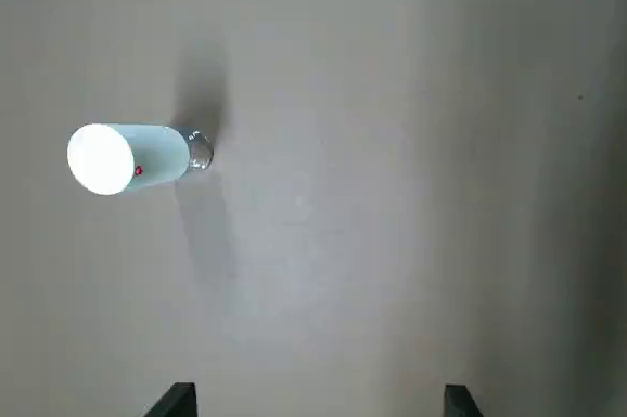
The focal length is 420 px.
the pot at [131, 157] relative offset (hand frame) (inches):
6.8 to the left; 4.2 up; 8.1 forward
